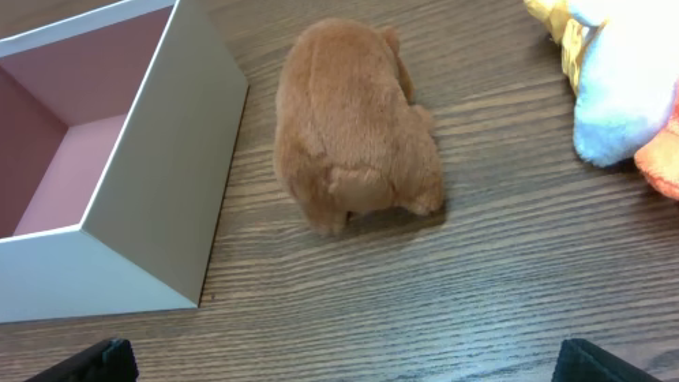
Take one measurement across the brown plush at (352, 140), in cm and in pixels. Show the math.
Actual span ~ 9.9 cm
Endpoints: (327, 19), (368, 212)
Span in the image = sqrt((368 - 327)**2 + (212 - 19)**2) = 197 px
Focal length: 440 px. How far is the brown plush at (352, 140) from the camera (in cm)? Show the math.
Distance from the camera = focal length * actual span / span in the image = 440 * 9.9 / 197 = 22.1 cm
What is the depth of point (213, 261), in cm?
27.2
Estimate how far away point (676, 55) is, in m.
0.180
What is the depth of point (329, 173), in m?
0.211
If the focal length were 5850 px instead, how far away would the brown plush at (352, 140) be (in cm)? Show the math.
Distance from the camera = focal length * actual span / span in the image = 5850 * 9.9 / 197 = 294.0 cm
